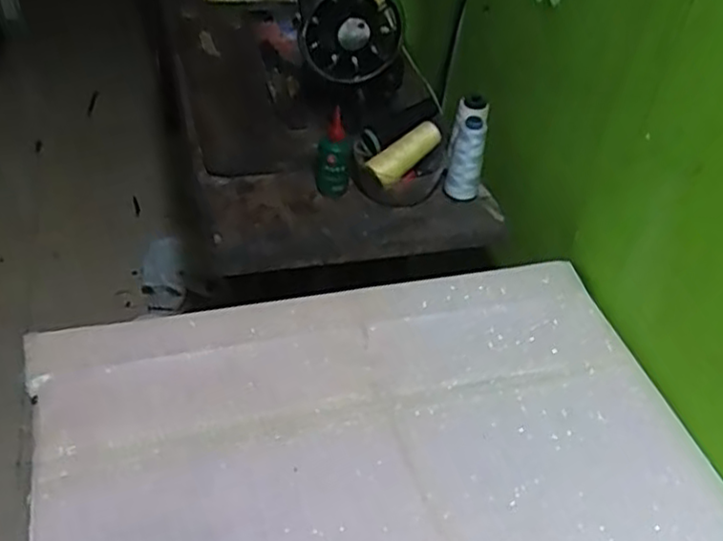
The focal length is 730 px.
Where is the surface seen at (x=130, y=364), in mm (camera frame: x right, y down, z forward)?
(-228, 94, 730)

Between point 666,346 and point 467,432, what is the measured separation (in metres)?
0.233

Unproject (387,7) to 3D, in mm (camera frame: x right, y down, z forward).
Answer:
(35, -350, 970)

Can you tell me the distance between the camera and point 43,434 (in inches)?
26.38

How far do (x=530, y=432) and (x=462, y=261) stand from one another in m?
0.307

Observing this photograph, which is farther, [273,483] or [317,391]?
[317,391]

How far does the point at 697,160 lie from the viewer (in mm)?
682

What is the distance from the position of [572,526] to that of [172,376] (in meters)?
0.405

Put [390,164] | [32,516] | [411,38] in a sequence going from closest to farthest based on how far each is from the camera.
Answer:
1. [32,516]
2. [390,164]
3. [411,38]

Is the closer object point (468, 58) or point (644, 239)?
point (644, 239)

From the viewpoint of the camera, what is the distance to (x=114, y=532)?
0.604 metres

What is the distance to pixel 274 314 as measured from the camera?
0.800 meters

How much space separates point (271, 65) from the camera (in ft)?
4.274

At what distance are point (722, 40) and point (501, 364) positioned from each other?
373 mm

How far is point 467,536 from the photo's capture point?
0.628m

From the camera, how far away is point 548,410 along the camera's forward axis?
734 mm

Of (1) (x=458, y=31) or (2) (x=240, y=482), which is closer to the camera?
(2) (x=240, y=482)

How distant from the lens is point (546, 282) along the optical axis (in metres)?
0.867

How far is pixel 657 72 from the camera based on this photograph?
2.378 feet

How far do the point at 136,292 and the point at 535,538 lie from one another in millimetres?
1474

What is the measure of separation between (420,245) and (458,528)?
40.6 centimetres

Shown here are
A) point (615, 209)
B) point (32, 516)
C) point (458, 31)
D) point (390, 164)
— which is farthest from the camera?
point (458, 31)

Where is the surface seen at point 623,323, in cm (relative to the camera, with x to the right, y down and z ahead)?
(30.0, 6.1, 82.4)
